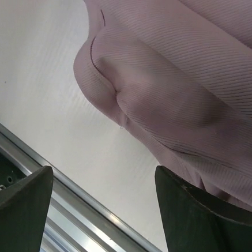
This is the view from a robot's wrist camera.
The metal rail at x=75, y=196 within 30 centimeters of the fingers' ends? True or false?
True
